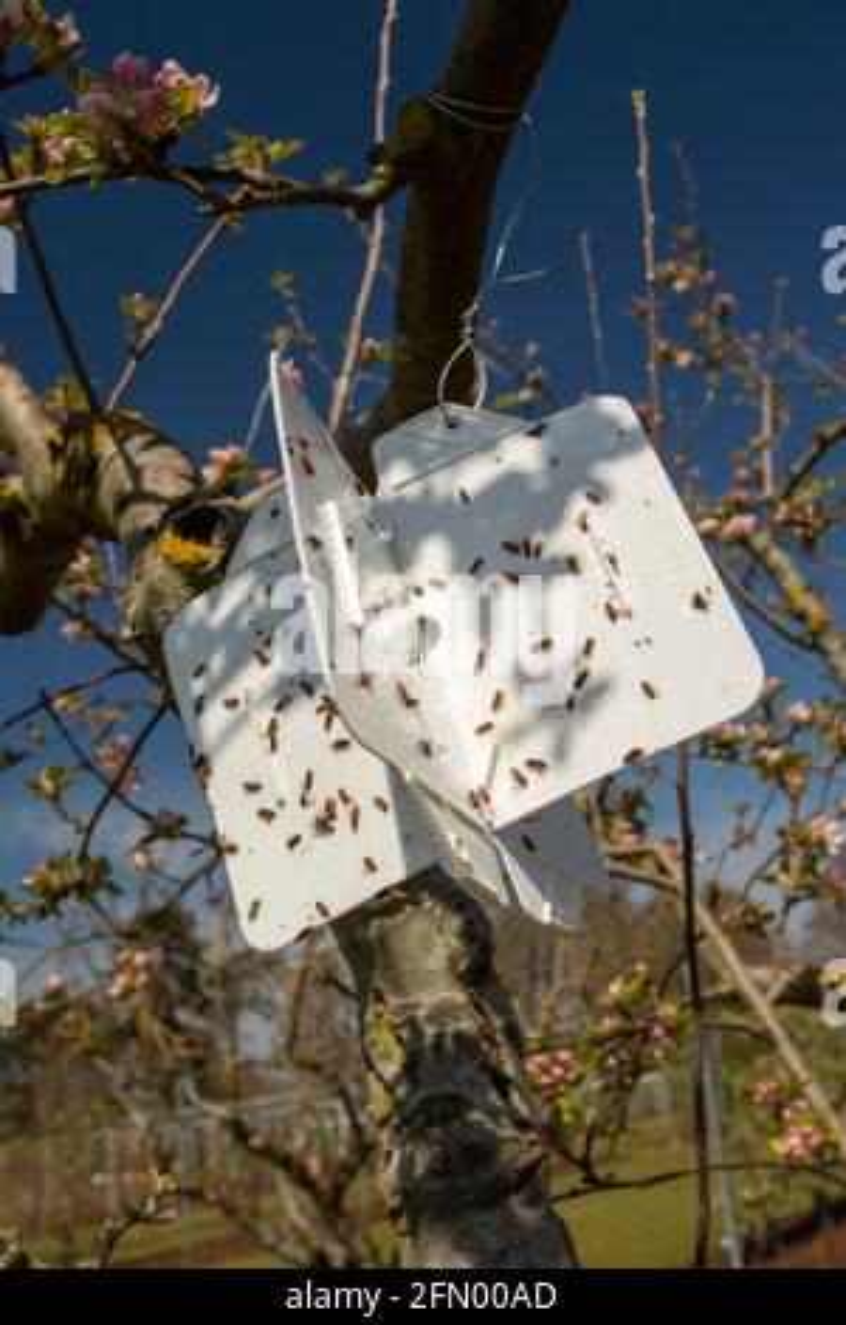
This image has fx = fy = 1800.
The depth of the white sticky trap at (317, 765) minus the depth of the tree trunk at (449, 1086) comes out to -7.3 inches.
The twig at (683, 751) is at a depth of 32.4 inches.
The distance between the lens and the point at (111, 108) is 36.9 inches.
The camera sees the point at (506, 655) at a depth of 27.8 inches.
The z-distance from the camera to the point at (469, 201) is 38.3 inches.
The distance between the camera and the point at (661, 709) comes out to 27.0 inches.
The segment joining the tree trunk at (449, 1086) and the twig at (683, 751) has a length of 9.0 inches.
